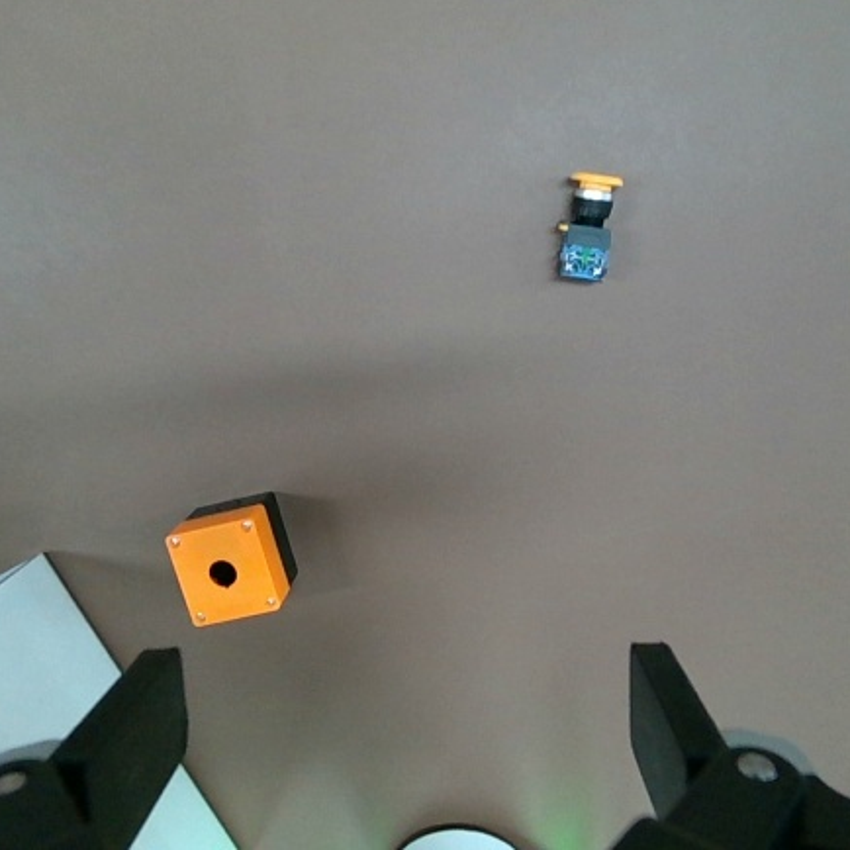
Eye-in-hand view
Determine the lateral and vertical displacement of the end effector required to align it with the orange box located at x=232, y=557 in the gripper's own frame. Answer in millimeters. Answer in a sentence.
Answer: In the gripper frame, pointing the fingers straight at the orange box located at x=232, y=557 calls for a shift of 156 mm left and 120 mm down.
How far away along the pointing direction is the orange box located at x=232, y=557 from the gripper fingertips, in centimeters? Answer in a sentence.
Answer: Measured along the approach axis, the fingertips are short of the orange box located at x=232, y=557 by 40.2 cm.
